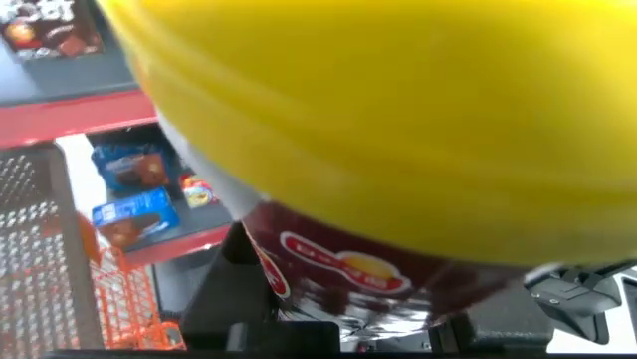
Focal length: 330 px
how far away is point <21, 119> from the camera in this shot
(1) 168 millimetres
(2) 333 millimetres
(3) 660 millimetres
2
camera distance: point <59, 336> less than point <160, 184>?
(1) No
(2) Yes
2
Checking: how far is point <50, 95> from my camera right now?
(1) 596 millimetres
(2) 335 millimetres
2
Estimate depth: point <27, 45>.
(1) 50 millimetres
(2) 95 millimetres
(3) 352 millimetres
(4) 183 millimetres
3
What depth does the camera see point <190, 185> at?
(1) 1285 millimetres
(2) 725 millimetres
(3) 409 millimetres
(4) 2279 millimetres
2
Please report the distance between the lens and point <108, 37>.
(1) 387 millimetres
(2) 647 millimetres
1
